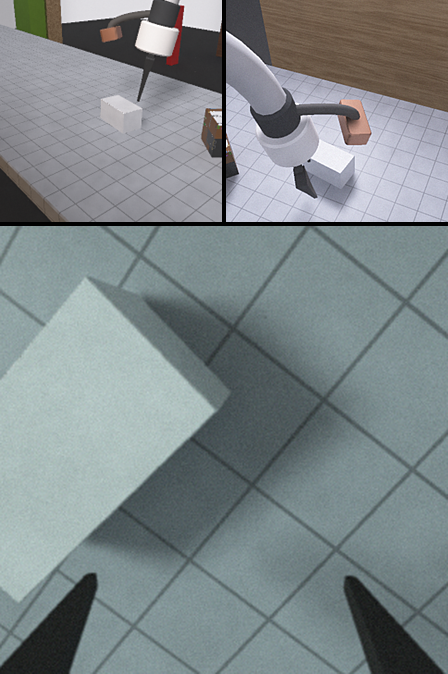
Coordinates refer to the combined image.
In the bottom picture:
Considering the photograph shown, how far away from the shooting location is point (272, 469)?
15.2cm

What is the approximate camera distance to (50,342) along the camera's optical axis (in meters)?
0.11

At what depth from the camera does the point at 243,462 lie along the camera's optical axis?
152 mm

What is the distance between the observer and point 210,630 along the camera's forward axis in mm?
168

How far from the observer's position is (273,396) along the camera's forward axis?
0.480 feet

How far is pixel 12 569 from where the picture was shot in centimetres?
12.2

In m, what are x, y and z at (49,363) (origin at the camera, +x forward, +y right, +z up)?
(0.108, -0.042, 0.020)

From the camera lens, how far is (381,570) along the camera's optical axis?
15.6cm

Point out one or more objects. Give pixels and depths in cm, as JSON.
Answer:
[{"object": "block", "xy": [67, 436], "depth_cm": 11.1}]

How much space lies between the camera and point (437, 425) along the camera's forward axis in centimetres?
14.4

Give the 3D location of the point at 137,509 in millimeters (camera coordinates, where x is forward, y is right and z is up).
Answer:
(159, -30, -21)
